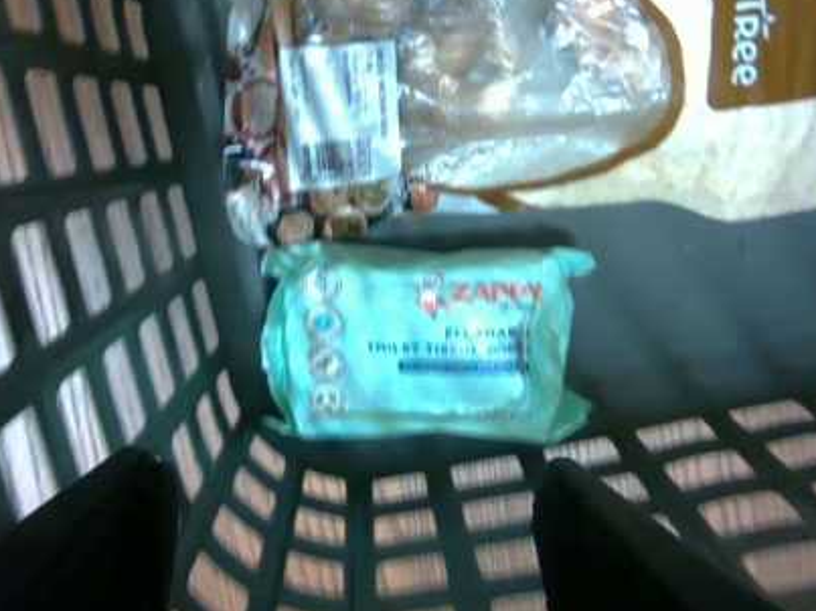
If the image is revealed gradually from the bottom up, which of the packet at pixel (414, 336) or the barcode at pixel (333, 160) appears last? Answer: the barcode
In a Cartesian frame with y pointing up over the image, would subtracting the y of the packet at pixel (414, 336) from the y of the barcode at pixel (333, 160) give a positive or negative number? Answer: positive
